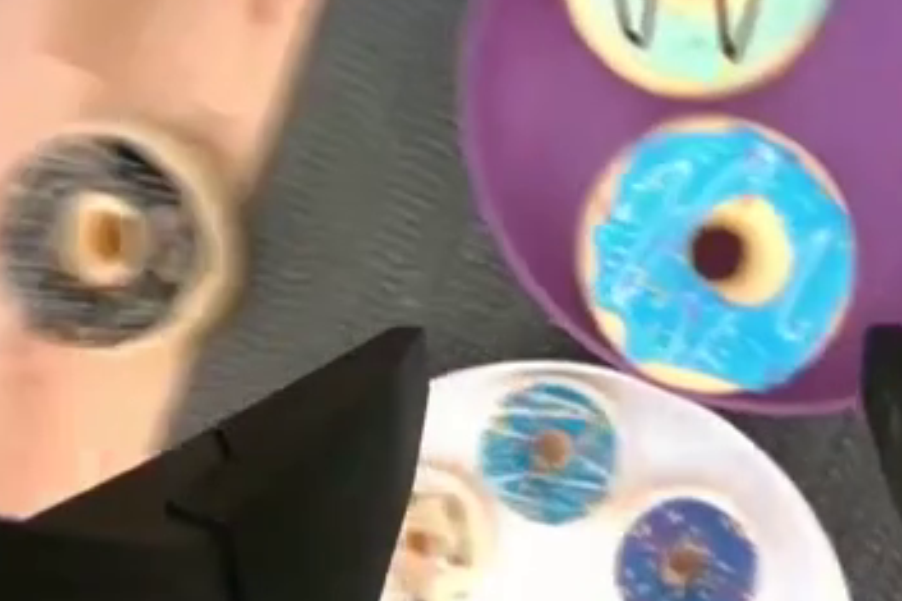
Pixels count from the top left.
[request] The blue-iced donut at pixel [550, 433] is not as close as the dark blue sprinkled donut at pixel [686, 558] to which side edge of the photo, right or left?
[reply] Right.
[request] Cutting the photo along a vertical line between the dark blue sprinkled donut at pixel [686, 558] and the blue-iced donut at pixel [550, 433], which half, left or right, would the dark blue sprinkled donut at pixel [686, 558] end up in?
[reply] Right.
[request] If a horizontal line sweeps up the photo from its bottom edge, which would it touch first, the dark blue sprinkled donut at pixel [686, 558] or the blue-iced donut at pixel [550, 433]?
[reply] The dark blue sprinkled donut.
